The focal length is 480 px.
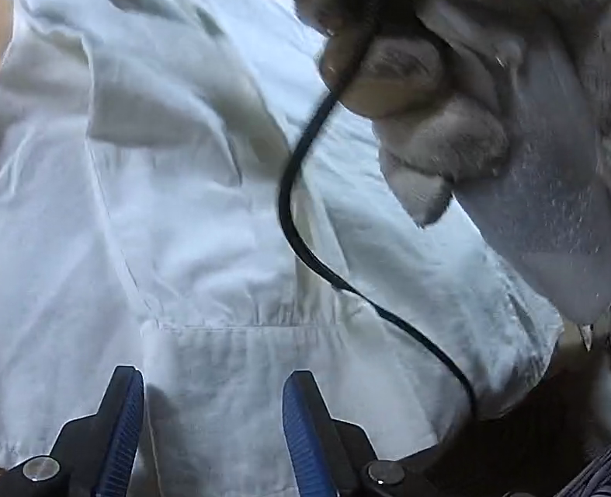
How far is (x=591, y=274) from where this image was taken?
0.135m

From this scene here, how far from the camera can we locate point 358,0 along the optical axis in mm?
116

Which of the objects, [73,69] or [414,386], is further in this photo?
[414,386]

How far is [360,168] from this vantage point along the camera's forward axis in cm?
25.2

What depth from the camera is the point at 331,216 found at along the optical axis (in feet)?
0.707

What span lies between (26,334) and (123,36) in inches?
5.40

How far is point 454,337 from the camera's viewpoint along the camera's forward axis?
234 mm

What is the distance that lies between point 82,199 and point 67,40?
73 millimetres

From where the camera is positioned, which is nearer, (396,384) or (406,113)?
(406,113)

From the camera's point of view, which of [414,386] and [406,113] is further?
[414,386]

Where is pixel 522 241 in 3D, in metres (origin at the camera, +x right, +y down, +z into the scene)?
(0.067, -0.002, 0.136)

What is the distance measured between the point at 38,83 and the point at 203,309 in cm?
9.8

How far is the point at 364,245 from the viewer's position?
220mm

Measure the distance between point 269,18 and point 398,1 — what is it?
0.211m

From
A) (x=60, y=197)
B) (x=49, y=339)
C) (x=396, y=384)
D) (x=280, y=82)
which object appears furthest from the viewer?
(x=280, y=82)

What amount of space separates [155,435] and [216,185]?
9.4 centimetres

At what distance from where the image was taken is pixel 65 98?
0.482 ft

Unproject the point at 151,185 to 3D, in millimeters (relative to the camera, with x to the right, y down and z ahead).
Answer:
(-51, -21, 155)

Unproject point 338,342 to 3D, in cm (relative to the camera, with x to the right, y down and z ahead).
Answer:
(1.3, 3.5, 17.8)

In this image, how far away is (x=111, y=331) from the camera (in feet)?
0.397

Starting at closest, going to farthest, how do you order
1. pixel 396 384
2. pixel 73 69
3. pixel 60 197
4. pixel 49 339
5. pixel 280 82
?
pixel 49 339 → pixel 60 197 → pixel 73 69 → pixel 396 384 → pixel 280 82

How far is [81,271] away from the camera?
123mm
